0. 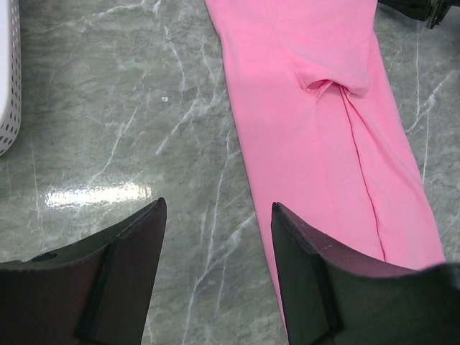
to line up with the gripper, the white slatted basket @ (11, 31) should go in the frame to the right.
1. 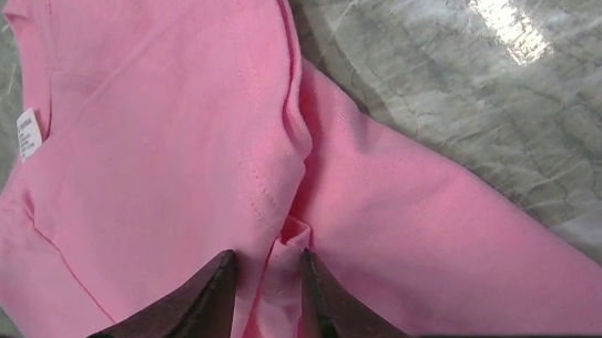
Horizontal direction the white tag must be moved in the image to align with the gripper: right.
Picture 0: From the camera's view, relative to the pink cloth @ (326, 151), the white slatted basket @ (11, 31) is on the left.
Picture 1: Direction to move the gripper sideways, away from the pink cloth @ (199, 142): right.
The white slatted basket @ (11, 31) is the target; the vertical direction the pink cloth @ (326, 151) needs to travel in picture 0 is up.
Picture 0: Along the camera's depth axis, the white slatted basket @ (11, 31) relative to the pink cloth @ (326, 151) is closer.
